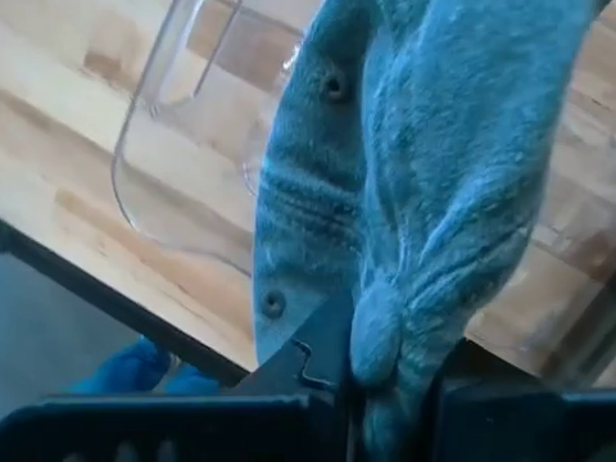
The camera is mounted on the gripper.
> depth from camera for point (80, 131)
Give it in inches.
12 in
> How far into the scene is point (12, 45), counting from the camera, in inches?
12 in
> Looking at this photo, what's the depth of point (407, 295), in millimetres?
73 mm
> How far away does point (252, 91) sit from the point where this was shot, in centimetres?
27 cm
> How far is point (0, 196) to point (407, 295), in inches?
14 in
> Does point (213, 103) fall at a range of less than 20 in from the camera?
yes
